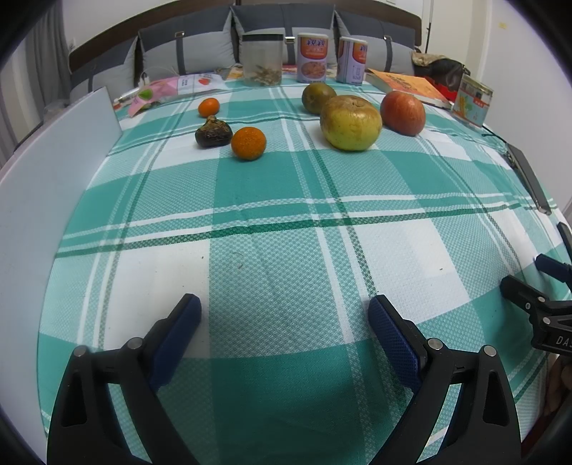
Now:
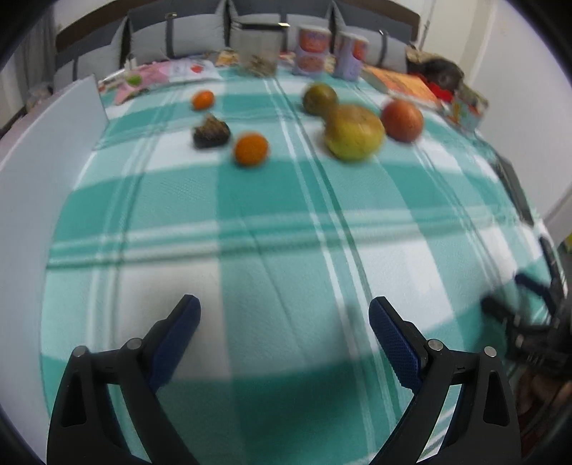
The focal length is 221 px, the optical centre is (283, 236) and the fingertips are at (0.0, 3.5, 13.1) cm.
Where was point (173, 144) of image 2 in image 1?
[179, 146]
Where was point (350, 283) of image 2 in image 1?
[346, 264]
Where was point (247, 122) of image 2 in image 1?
[250, 123]
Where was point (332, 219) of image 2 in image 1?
[329, 204]
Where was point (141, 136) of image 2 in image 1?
[150, 141]
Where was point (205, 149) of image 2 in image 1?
[207, 148]
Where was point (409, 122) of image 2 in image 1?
[410, 114]
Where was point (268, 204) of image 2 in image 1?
[264, 191]
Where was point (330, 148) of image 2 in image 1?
[329, 140]
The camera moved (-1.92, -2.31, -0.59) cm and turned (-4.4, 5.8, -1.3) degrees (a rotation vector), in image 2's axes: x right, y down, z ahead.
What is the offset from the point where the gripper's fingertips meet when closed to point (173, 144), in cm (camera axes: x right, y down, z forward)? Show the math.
In image 1: (179, 146)
Lens distortion: large, but it mostly cancels out here
Corrected for the turn = (179, 146) rotated by (4.4, -5.8, 1.3) degrees = (148, 117)
Parallax in y = 117 - 144 = -27 px
Pixels from centre = 117 - 236 = -119 px
Depth = (focal length * move down - pixels from centre * move ahead) / parallax = (221 * (-2.31) - (-119) * (-0.59)) / (-27) = (-510.51 - 70.21) / (-27) = -580.72 / (-27) = 21.5 cm
Right of the camera: about -12.6 cm
Down from the camera: about -10.6 cm
Offset = (right, down, depth) - fingertips = (-12.6, -10.6, 21.5) - (0.0, 3.5, 13.1) = (-12.6, -14.1, 8.4) cm
Is that point where the fingertips would close? no
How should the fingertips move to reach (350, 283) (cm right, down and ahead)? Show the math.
In image 1: (346, 264)
Lens distortion: small
Corrected for the turn = (346, 264) rotated by (4.4, -5.8, 1.3) degrees = (322, 248)
Parallax in y = 248 - 283 = -35 px
Pixels from centre = 248 - 236 = 12 px
Depth = (focal length * move down - pixels from centre * move ahead) / parallax = (221 * (-2.31) - 12 * (-0.59)) / (-35) = (-510.51 - (-7.08)) / (-35) = -503.43 / (-35) = 14.4 cm
Right of the camera: about 4.6 cm
Down from the camera: about 3.2 cm
Offset = (right, down, depth) - fingertips = (4.6, 3.2, 14.4) - (0.0, 3.5, 13.1) = (4.6, -0.3, 1.3) cm
Is that point where the fingertips would close? maybe
